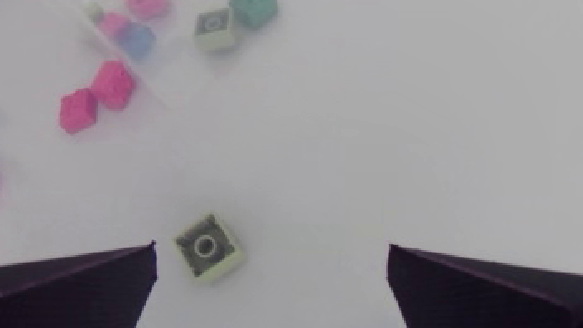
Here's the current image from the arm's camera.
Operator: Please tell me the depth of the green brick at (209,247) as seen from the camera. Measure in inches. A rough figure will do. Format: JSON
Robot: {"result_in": 9}
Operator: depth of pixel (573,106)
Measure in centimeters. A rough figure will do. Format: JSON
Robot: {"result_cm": 23}
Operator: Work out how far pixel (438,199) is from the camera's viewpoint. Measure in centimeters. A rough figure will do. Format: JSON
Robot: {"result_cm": 22}
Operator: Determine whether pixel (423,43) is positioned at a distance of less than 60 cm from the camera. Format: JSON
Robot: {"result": true}
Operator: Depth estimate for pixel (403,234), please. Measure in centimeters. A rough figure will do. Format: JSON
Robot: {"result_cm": 22}
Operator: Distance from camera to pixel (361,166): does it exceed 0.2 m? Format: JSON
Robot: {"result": true}
